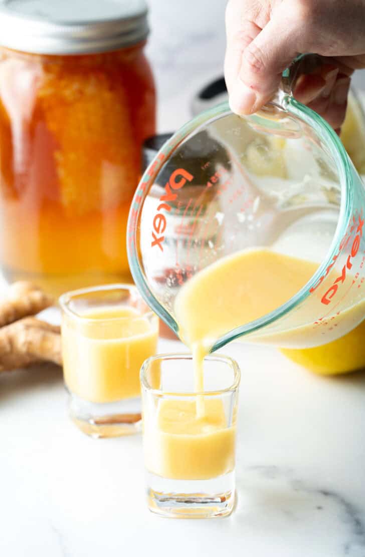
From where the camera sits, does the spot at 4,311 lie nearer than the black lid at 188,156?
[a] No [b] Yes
a

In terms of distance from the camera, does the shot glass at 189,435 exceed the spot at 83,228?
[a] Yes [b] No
b

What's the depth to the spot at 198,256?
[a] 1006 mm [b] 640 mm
b

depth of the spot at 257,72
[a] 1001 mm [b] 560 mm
b

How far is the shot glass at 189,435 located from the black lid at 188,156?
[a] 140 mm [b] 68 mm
a

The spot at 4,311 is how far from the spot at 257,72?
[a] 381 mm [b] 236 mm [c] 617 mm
b

